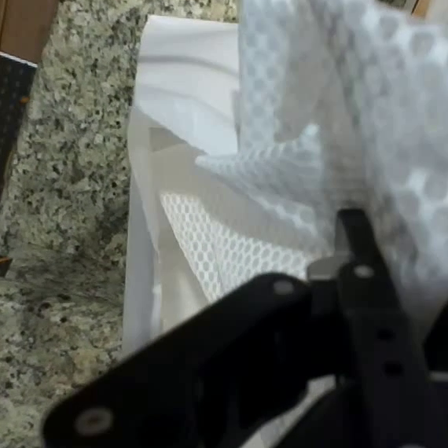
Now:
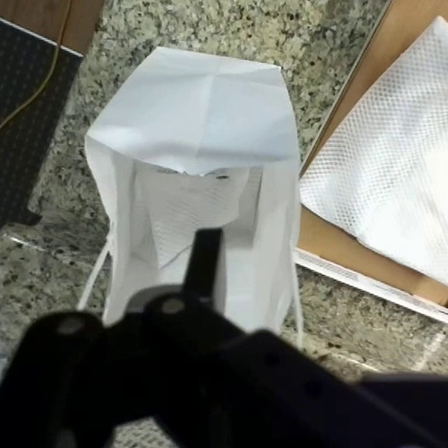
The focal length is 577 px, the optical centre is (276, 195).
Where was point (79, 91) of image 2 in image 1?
[46, 86]
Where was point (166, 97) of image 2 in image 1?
[216, 59]
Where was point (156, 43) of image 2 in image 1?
[144, 12]
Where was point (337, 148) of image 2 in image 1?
hidden
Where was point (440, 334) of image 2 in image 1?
out of view
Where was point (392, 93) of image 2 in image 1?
out of view
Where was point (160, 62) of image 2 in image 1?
[170, 25]
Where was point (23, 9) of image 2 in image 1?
out of view
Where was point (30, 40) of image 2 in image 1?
out of view
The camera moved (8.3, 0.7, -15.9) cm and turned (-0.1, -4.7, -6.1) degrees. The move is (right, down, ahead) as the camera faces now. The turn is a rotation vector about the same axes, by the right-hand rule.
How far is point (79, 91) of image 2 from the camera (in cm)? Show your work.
Same point in image 1: (46, 86)
Lens distortion: small
Corrected for the turn = (46, 86) rotated by (0.1, 4.7, 6.1) degrees = (111, 67)
Disparity in x = 111 − 79 = 32 px
Pixels from centre = 111 − 276 = -165 px
Depth = (focal length × move right − pixels from centre × move ahead) ÷ disparity = (577 × 8.3 − (-165) × (-15.9)) ÷ 32 = (4789.1 − 2623.5) ÷ 32 = 2165.6 ÷ 32 = 67.7 cm
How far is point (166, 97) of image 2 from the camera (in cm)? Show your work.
Same point in image 1: (216, 59)
Lens distortion: small
Corrected for the turn = (216, 59) rotated by (0.1, 4.7, 6.1) degrees = (278, 55)
Disparity in x = 278 − 166 = 112 px
Pixels from centre = 278 − 276 = 2 px
Depth = (focal length × move right − pixels from centre × move ahead) ÷ disparity = (577 × 8.3 − 2 × (-15.9)) ÷ 112 = (4789.1 − (-31.8)) ÷ 112 = 4820.9 ÷ 112 = 43.0 cm
